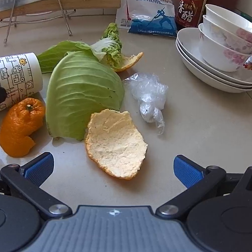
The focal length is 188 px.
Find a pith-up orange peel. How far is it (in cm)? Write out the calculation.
Location: (117, 147)
Edge pixels: (84, 136), (146, 150)
Apparent size = √((146 - 84)² + (150 - 136)²) = 64 px
Physical size ≈ 6.2 cm
Depth = focal length × physical size / apparent size = 188 × 6.2 / 64 = 18.2 cm
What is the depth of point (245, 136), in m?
0.221
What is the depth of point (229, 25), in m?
0.209
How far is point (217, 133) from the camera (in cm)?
22.0
